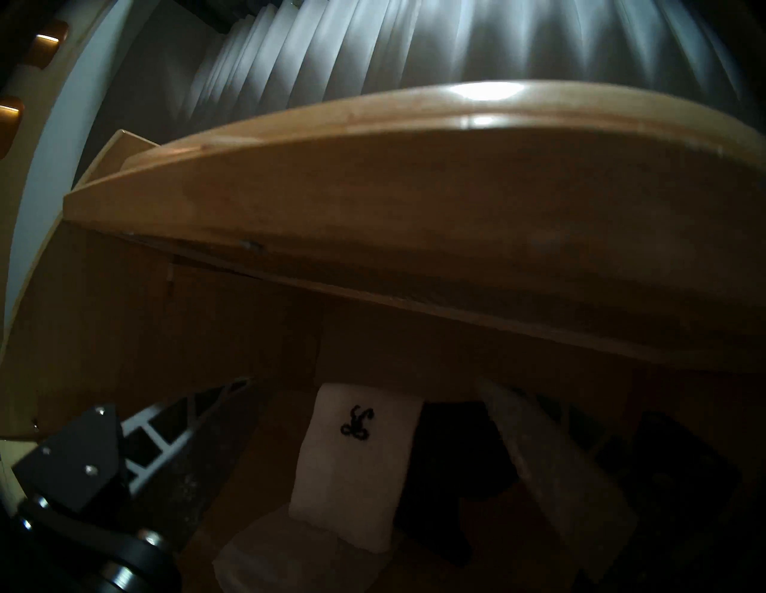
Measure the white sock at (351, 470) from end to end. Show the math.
True size ≈ 8.8 cm
Edge pixels: (336, 535), (371, 388)
Apparent size = √((371 − 336)² + (535 − 388)²) = 151 px
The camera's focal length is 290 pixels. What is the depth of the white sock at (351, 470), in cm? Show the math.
Distance from the camera = focal length × true size ÷ apparent size = 290 × 8.8 ÷ 151 = 16.9 cm
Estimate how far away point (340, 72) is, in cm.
117.0
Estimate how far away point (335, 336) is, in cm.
40.6
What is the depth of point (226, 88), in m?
1.571
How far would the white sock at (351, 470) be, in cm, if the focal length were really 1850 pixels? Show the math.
Distance from the camera = focal length × true size ÷ apparent size = 1850 × 8.8 ÷ 151 = 107.8 cm
